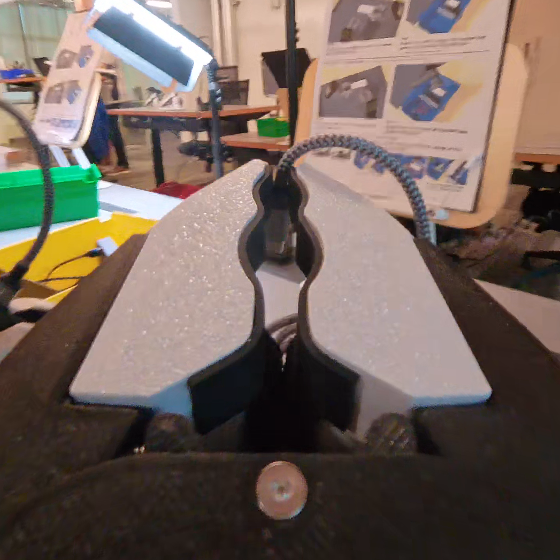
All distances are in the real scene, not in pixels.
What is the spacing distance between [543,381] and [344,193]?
0.194 feet

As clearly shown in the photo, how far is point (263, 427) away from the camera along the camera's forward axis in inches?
17.18

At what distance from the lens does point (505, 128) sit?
0.49 metres

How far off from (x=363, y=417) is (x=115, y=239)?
0.81 m

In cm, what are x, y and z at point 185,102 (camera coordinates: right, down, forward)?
(-76.7, -145.7, 328.0)

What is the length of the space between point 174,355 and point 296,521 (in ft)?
0.10

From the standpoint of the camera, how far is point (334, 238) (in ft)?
0.31

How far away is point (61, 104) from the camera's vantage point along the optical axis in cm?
126.7

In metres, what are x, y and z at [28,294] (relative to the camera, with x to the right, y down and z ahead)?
(-0.326, 0.011, 0.577)

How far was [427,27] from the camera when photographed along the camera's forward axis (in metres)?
0.53

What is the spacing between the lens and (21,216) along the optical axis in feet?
3.26

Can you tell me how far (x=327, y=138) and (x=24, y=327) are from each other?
0.885 ft

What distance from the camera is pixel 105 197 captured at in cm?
125.5

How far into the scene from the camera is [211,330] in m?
0.08

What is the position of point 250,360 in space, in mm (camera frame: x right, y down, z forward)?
(-5, 12, 75)

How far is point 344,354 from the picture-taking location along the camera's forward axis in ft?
0.24
